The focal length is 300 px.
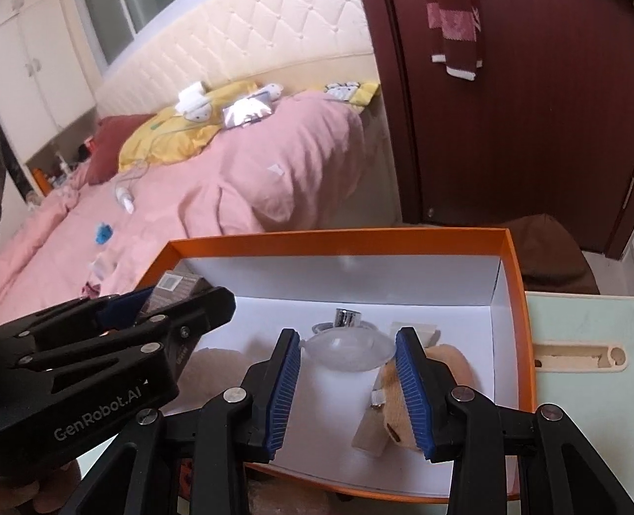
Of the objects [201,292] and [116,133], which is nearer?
[201,292]

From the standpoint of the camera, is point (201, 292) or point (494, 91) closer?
point (201, 292)

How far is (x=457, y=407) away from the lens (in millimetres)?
65

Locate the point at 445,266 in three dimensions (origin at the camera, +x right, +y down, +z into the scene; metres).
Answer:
(0.072, 0.005, 0.161)

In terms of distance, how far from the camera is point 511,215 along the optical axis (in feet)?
2.56

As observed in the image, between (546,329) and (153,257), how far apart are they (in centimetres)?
51.7

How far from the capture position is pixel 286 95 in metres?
0.84

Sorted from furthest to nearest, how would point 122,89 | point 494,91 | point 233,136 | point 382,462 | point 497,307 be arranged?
1. point 122,89
2. point 233,136
3. point 494,91
4. point 497,307
5. point 382,462

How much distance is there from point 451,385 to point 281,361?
53 mm

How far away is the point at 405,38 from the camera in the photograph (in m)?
0.58

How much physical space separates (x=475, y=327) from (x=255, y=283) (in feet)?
0.53

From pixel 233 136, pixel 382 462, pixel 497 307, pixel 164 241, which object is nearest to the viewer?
pixel 382 462

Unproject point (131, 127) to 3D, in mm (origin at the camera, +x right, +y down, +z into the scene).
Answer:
(-823, -558, 1051)

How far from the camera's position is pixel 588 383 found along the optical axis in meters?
0.11

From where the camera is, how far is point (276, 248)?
196mm

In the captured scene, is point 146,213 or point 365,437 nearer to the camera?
point 365,437

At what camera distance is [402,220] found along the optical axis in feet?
3.39

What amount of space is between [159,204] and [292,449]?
61.5 centimetres

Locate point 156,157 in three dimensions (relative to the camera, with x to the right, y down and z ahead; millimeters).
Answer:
(-509, -307, 817)

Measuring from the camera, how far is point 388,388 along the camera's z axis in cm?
12.8

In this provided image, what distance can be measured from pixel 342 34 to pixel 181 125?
0.50 metres

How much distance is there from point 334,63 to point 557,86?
1.938 feet

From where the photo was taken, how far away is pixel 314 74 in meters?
0.77
